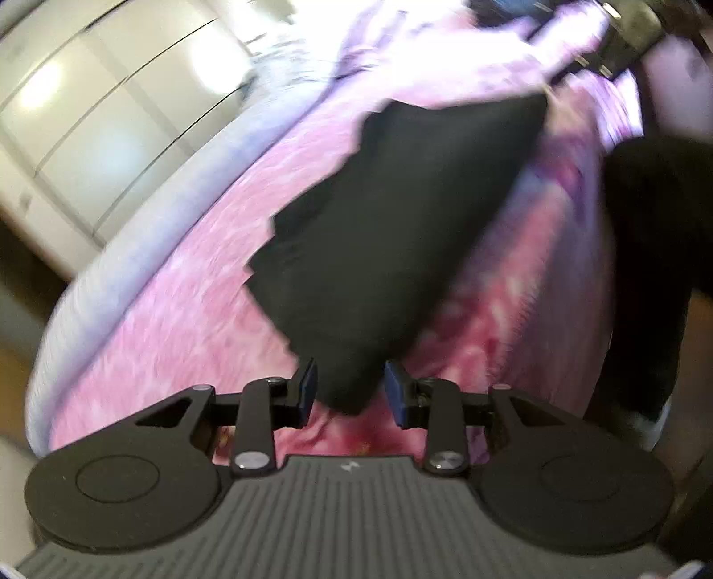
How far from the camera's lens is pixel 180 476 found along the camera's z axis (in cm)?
5.2

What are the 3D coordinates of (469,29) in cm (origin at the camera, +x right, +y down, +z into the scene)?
(33.7, -77.5, 73.6)

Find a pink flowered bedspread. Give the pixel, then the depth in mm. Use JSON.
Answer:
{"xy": [187, 321], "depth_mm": 438}

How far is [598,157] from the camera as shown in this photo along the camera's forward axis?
249 millimetres

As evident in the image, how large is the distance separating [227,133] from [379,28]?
2.154 ft

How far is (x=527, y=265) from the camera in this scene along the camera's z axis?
0.20 metres

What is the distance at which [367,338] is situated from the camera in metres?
0.18

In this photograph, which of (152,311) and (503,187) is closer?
(503,187)

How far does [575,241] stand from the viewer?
216mm

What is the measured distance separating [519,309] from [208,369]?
11.90 inches

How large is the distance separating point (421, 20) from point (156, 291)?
52.47 inches

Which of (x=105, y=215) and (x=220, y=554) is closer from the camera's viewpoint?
(x=220, y=554)

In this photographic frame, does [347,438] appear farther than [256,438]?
Yes

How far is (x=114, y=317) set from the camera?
0.69m

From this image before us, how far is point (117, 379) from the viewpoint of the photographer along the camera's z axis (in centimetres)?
48.9

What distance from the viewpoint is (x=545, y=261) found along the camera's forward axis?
0.647 ft

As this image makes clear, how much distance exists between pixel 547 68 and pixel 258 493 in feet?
1.79

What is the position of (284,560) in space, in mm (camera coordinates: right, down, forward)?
(-11, 40, 37)

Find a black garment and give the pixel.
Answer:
[392,232]

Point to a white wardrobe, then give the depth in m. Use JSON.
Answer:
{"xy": [103, 116], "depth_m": 1.550}
